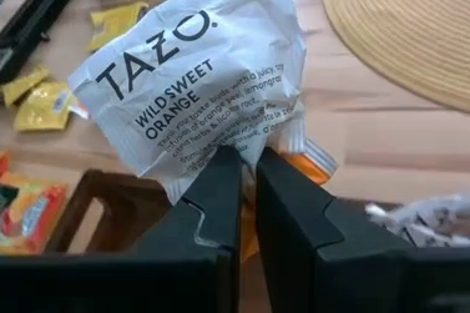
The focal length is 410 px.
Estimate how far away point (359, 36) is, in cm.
32.3
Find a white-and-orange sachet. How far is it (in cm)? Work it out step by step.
Position in the image: (192, 84)
Opposite edges: (93, 121), (303, 66)
Span in the image = √((303 − 93)² + (121 − 66)²) = 217 px
Real span ≈ 5.8 cm
Distance = focal length × real span ÷ span in the image = 410 × 5.8 ÷ 217 = 11.0 cm
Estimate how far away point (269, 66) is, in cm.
10.3
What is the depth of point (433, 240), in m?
0.148
